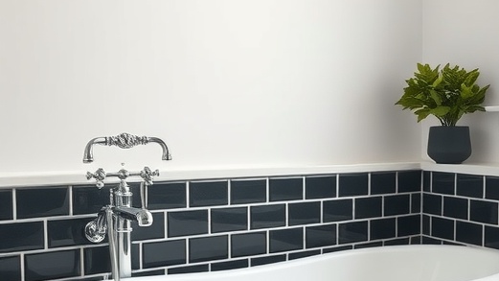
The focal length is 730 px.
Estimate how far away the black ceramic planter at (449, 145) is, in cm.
305.1
